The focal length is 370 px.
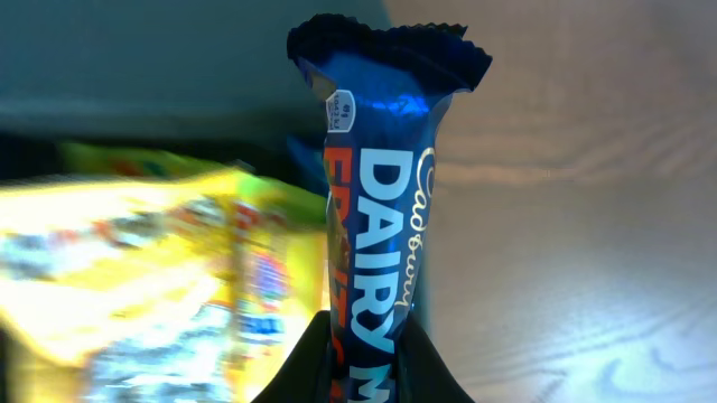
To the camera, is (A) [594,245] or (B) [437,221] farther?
(A) [594,245]

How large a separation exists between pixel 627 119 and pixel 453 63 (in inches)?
15.78

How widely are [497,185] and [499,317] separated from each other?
113mm

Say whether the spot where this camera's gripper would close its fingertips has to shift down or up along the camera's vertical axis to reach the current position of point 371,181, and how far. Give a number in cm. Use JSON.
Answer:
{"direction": "up", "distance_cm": 3.7}

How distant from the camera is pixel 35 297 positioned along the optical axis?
13.9 centimetres

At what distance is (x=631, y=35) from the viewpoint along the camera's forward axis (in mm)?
367

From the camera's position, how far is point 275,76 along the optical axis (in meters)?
0.232

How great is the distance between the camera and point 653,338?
379 mm

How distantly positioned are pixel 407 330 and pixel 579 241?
32.8 cm

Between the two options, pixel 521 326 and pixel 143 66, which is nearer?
pixel 143 66

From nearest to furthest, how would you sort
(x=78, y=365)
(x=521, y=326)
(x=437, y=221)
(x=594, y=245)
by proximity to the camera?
1. (x=78, y=365)
2. (x=437, y=221)
3. (x=521, y=326)
4. (x=594, y=245)

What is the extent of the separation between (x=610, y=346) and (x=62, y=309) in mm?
435

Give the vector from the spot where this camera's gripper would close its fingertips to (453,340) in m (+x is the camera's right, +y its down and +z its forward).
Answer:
(0.075, 0.079, 0.199)

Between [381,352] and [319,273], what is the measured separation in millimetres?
100

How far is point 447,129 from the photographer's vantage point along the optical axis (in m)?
0.292

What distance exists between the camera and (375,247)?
0.065m

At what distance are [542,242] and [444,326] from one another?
12.1 centimetres

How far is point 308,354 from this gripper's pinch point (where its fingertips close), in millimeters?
28

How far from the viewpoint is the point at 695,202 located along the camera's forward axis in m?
0.403

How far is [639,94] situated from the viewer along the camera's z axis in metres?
0.371

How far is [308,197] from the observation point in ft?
0.679

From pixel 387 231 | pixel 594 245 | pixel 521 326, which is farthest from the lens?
pixel 594 245

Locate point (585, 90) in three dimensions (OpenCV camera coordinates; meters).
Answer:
(0.214, -0.107, 0.345)

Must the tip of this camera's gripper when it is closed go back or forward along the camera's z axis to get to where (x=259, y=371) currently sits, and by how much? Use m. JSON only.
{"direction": "forward", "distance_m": 0.074}

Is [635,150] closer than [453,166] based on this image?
No

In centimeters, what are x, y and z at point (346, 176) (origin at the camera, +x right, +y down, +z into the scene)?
(-0.3, -0.4, 6.4)

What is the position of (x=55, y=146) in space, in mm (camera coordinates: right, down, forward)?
(-161, -29, 190)
